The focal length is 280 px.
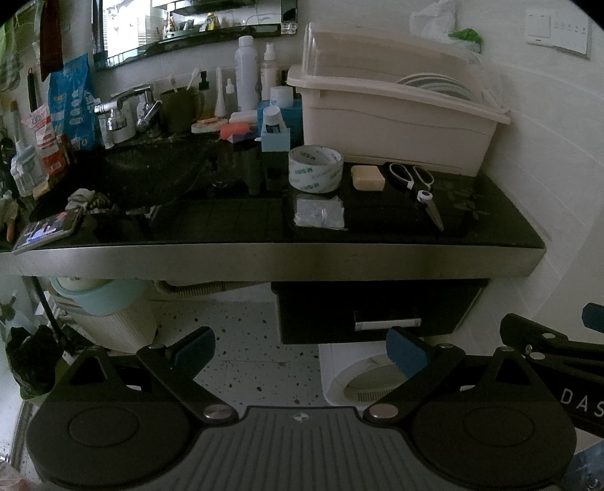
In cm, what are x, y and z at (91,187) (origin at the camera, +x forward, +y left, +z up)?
(47.6, 47.2, 16.6)

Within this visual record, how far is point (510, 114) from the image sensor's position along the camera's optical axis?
36.6 cm

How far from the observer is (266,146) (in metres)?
0.495

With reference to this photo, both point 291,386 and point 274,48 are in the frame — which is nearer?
point 274,48

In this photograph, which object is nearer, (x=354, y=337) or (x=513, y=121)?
(x=513, y=121)

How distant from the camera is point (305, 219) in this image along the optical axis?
1.114 feet

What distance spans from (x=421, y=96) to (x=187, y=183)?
40.0 cm

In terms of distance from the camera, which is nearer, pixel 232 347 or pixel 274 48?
pixel 274 48

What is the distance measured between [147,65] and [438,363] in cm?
86.2

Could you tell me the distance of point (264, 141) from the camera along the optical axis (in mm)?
490

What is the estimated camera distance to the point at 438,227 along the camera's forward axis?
349mm

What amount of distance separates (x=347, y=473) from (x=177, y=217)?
14.76 inches

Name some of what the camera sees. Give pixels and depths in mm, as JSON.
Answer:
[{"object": "white appliance", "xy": [362, 378], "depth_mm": 699}, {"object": "black countertop", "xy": [234, 223], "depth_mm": 344}, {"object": "tape roll", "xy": [315, 168], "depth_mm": 370}, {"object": "tap", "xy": [116, 121], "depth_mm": 420}, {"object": "beige dish rack", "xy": [393, 113], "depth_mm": 396}, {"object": "soap bar", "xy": [367, 178], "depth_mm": 400}]

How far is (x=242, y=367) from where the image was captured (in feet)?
3.138

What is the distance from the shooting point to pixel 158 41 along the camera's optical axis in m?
0.476

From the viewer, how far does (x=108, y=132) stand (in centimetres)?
56.7

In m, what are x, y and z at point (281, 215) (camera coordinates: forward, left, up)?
(0.357, 0.028, 0.060)

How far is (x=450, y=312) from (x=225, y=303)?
0.913 metres
